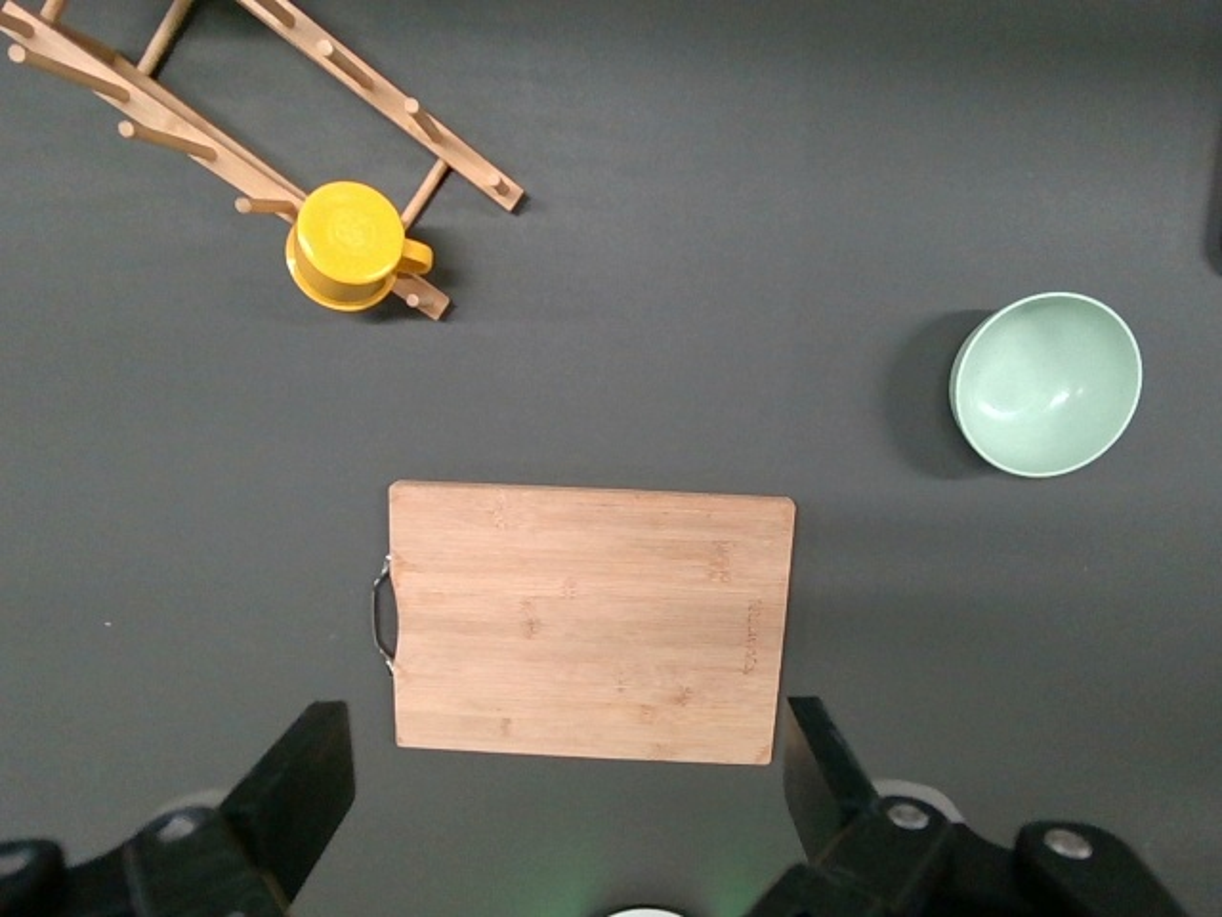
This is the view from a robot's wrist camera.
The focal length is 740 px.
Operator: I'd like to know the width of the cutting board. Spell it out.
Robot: Thirty-two centimetres
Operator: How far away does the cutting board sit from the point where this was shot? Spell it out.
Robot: Sixty-two centimetres
